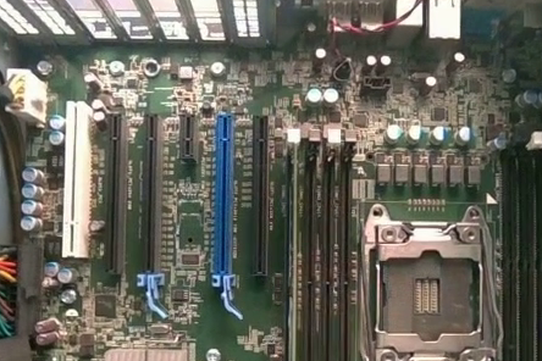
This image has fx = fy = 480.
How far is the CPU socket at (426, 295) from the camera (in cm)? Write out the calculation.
Real size ≈ 7.0 cm
Endpoints: (360, 295), (485, 295)
Apparent size = 485 - 360 = 125 px
Depth = focal length × real size / apparent size = 480 × 7.0 / 125 = 26.9 cm
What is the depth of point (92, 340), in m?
0.271
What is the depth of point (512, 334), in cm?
27.3
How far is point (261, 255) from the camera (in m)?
0.270
